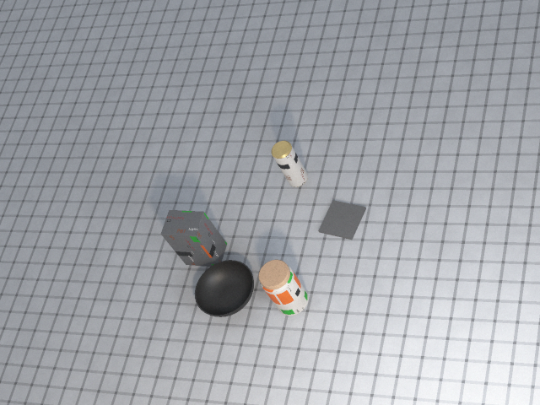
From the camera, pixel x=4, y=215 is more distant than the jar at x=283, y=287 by 0.60m.
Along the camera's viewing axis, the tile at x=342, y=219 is 2.65m out.
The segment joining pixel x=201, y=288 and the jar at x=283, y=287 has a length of 0.27m.
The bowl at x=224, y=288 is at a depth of 2.67m.
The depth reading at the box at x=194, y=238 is 2.61m.
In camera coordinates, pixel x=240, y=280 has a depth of 2.66m.
